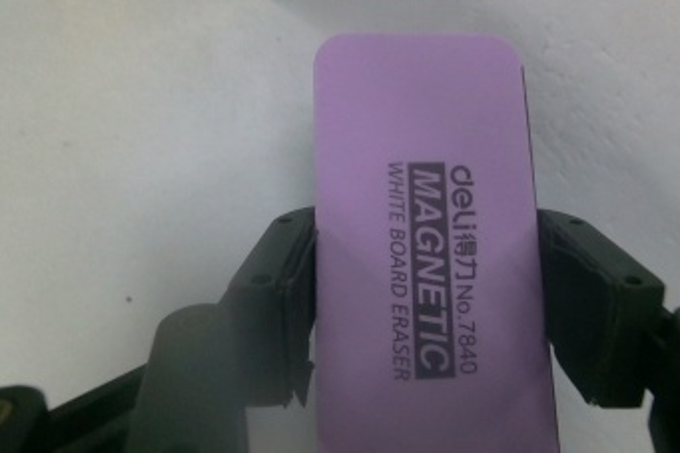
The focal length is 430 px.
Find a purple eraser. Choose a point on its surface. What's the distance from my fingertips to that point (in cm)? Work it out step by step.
Where the fingertips would meet: pixel (420, 246), depth ≈ 11.2 cm
Purple eraser: pixel (435, 368), depth ≈ 8.6 cm
Forward = object depth - fingertip depth = 8.6 - 11.2 = -2.6 cm
Right of the fingertips ≈ 0.1 cm
Down from the fingertips ≈ 2.2 cm
Straight-line distance = √(forward² + right² + down²) = √((-2.6)² + 0.1² + 2.2²) = 3.4 cm
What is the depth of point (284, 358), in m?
0.074
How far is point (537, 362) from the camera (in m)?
0.087
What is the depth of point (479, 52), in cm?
9.8
